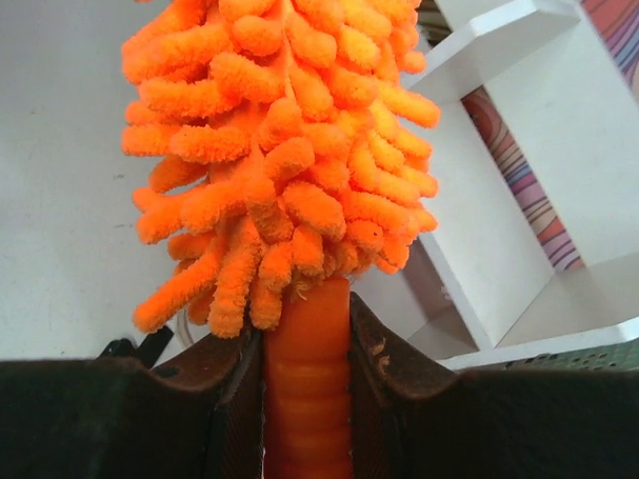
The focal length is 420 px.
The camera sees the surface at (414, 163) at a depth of 12.5 centimeters.
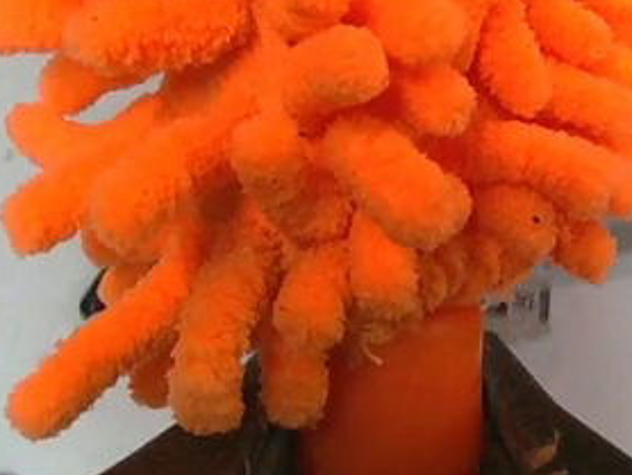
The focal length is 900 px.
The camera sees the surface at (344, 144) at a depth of 9.4 centimeters.
